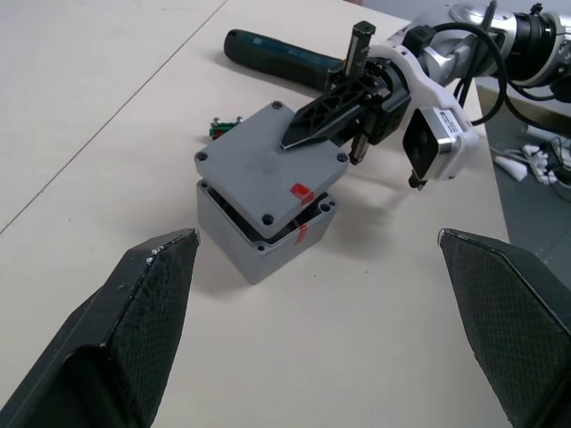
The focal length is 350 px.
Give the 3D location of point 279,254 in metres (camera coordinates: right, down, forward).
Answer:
(-0.003, 0.030, 0.236)

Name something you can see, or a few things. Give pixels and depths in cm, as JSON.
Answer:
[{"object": "grey lid", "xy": [267, 158], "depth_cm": 23.0}, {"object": "grey box", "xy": [258, 242], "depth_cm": 22.3}]

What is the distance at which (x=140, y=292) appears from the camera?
0.066 metres

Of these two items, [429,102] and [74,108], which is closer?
[429,102]

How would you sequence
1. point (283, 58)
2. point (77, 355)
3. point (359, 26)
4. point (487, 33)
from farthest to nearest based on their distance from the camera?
point (283, 58), point (487, 33), point (359, 26), point (77, 355)

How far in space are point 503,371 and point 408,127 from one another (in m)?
0.223

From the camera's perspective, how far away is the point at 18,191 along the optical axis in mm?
259

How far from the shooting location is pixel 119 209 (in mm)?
265

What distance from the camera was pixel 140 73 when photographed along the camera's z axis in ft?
1.250

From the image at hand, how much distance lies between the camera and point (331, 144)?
0.787ft

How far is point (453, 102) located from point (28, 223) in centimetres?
31.2

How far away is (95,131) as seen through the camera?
1.027 feet

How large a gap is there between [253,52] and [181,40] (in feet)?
0.333

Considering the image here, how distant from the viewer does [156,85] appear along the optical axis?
1.224 ft

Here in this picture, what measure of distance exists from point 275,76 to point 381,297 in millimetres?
296

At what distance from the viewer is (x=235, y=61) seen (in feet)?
1.393

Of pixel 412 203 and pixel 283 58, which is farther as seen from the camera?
pixel 283 58

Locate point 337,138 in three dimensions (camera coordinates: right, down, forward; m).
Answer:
(0.038, -0.052, 0.255)
